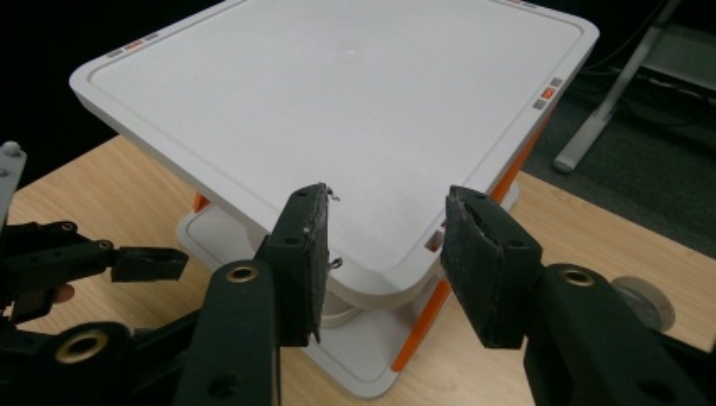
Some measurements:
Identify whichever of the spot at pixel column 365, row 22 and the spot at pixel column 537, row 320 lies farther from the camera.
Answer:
The spot at pixel column 365, row 22 sits farther back.
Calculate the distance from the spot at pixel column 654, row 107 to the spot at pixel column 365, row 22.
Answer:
Looks like 1.656 metres.
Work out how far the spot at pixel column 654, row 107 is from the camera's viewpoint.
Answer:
Roughly 1.409 metres.
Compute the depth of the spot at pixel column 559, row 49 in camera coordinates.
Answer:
Estimated at 0.225 metres.
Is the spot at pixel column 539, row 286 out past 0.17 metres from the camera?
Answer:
no
